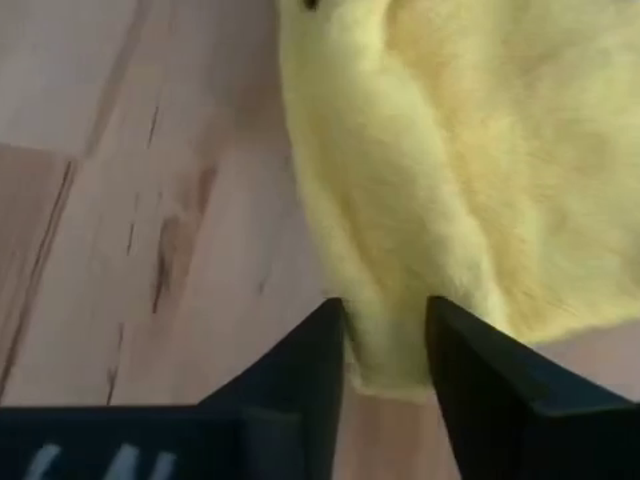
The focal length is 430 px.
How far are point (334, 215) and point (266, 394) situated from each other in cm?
7.2

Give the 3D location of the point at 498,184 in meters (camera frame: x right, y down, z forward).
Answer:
(0.054, -0.017, 0.128)

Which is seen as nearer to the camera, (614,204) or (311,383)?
(311,383)

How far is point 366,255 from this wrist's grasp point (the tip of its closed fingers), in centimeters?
1.9

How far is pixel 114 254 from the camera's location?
147 millimetres

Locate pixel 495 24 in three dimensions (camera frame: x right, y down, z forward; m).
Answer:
(0.059, -0.072, 0.141)

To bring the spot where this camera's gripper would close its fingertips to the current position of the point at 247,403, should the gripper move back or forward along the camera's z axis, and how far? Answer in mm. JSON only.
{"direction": "back", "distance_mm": 50}

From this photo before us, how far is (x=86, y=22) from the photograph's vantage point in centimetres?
17.3

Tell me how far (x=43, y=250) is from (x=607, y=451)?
164 millimetres

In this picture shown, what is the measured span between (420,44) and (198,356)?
0.122 meters

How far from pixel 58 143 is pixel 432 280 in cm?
14.0

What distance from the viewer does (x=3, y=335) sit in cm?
14.2

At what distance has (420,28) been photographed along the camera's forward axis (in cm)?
14.0

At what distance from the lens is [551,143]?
13.1 cm

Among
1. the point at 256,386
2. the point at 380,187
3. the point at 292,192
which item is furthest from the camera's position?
the point at 292,192

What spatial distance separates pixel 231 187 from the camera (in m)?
0.150

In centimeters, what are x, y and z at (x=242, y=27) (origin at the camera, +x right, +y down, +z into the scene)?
(-3.0, -8.2, 16.7)

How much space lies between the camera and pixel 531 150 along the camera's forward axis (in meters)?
0.131

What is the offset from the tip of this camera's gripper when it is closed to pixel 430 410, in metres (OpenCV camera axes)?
(0.016, 0.031, 0.017)

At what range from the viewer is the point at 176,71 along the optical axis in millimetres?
164

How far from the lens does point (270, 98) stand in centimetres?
15.8

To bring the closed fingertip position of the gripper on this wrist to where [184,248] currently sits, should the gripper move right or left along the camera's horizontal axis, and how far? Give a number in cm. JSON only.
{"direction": "left", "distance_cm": 6.1}

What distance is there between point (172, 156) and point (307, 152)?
0.169ft

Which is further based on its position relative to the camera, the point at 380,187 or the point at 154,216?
the point at 154,216

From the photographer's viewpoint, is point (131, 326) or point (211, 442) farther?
point (131, 326)

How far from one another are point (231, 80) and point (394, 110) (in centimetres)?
6.9

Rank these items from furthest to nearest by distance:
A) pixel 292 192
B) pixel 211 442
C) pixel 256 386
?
pixel 292 192 → pixel 256 386 → pixel 211 442
